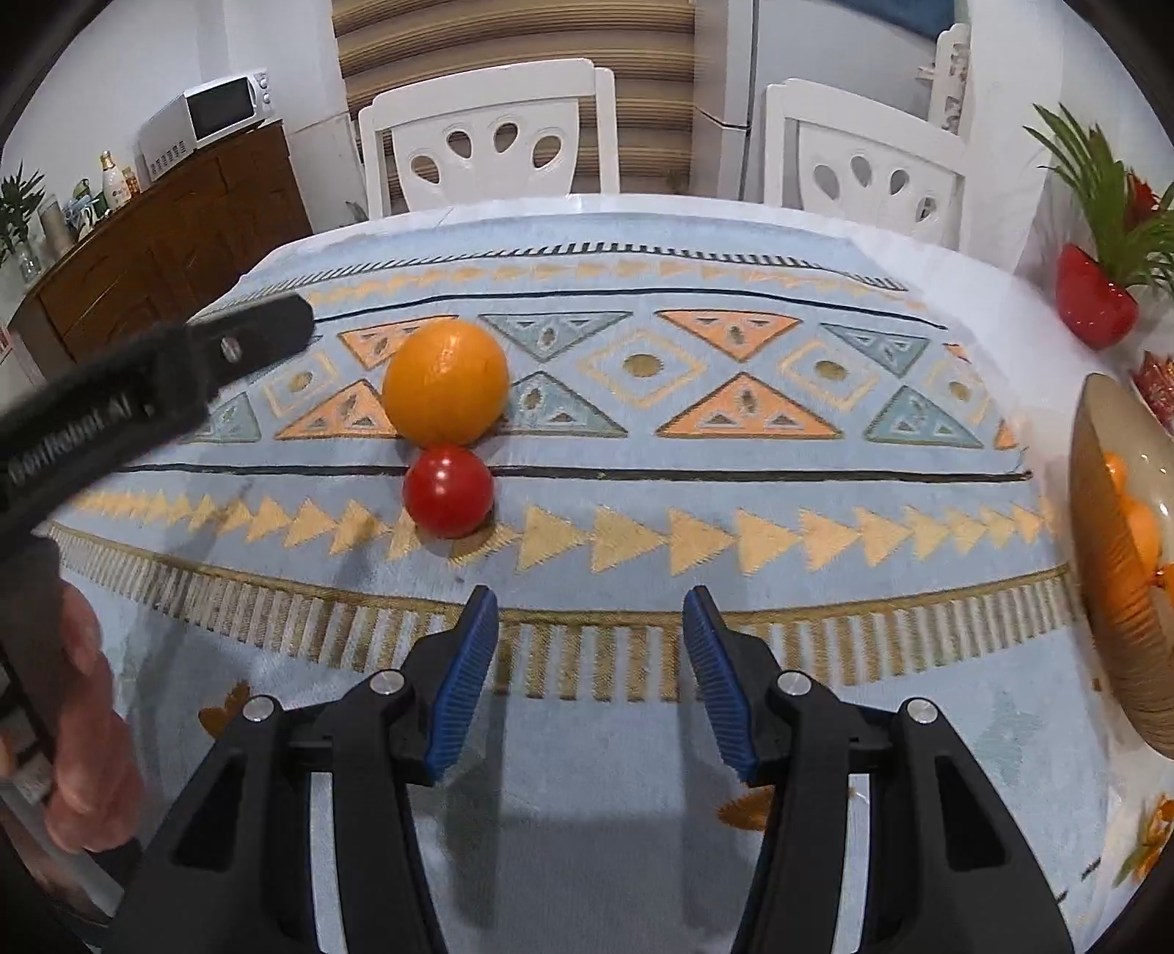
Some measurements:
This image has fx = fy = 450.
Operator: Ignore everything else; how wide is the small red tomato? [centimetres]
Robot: 3.3 centimetres
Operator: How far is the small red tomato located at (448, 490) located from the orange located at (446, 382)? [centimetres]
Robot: 4.5 centimetres
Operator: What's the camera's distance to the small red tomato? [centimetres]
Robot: 15.0 centimetres
